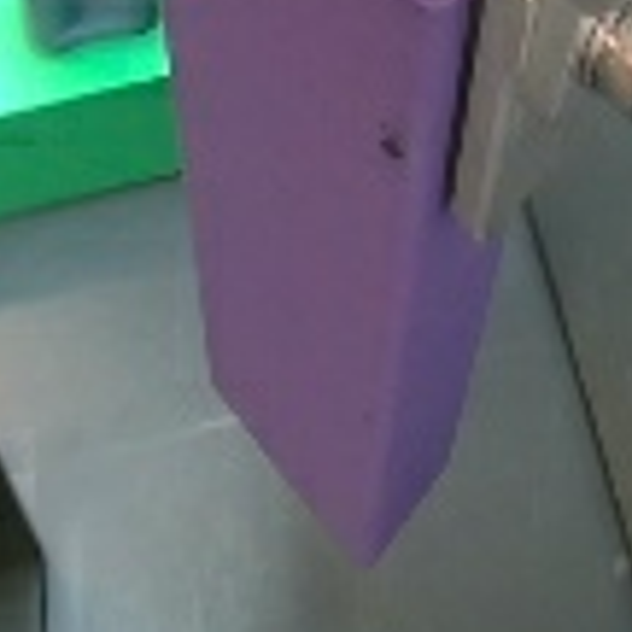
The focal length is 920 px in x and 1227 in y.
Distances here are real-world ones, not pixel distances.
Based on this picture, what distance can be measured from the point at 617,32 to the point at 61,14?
288 millimetres

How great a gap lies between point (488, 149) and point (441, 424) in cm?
10.0

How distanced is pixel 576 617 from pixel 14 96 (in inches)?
9.99

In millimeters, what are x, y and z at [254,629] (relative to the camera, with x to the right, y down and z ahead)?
(-22, 81, 327)

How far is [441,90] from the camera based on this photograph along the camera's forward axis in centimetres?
11.6

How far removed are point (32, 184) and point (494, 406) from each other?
200mm

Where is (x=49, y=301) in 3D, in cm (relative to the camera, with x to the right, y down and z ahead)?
(-10.9, -0.5, 37.3)

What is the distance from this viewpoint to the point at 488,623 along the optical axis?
0.330m

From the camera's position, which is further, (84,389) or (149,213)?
(149,213)

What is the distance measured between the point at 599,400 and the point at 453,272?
211mm

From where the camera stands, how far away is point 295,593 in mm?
332

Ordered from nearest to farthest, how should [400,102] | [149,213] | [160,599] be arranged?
[400,102] < [160,599] < [149,213]

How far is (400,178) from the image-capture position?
0.127 metres

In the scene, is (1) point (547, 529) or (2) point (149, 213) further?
(2) point (149, 213)

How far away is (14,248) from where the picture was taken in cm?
38.2

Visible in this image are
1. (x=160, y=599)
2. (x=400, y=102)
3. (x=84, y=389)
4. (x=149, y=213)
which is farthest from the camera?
(x=149, y=213)

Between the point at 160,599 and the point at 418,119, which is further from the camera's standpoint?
the point at 160,599

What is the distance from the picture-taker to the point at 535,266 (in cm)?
38.5

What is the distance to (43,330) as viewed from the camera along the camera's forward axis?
14.48 inches

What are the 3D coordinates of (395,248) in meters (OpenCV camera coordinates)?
(0.012, -0.008, 0.139)

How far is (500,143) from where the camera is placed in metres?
0.119

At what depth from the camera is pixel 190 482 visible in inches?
13.61

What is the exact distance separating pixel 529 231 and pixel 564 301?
0.033 m
